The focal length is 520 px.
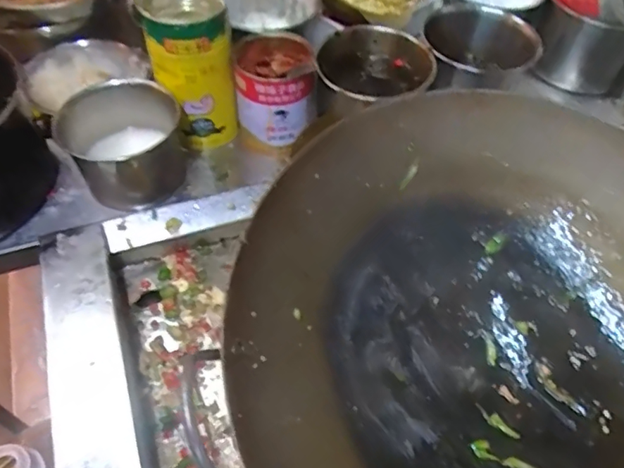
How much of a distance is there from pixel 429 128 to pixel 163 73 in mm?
321

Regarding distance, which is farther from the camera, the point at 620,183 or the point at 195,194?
the point at 195,194

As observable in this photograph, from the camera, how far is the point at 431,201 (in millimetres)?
552

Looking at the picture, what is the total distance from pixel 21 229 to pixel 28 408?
0.645 metres

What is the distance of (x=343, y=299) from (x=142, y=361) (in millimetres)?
232

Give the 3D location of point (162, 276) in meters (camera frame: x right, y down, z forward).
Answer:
(-0.181, 0.052, 0.627)

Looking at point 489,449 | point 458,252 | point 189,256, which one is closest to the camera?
point 489,449

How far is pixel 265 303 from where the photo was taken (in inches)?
17.35

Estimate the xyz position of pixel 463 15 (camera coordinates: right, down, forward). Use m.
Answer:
(0.204, -0.294, 0.698)

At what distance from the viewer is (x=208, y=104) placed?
0.639 m

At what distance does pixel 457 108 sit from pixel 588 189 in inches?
6.54

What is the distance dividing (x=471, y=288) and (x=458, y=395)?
114mm

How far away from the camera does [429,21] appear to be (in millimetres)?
677

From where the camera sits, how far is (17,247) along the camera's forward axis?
2.022 feet

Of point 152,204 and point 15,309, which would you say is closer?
point 152,204

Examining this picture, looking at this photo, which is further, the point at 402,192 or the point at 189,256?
the point at 189,256

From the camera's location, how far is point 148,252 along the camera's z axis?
634 mm

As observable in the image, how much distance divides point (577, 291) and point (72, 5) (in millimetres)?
711

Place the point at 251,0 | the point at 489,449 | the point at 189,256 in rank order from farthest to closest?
1. the point at 251,0
2. the point at 189,256
3. the point at 489,449

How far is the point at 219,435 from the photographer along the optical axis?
52.1 centimetres

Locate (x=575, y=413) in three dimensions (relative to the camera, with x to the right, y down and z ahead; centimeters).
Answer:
(25.9, 17.6, 50.9)

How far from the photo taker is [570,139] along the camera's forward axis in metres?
0.534

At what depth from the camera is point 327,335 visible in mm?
485
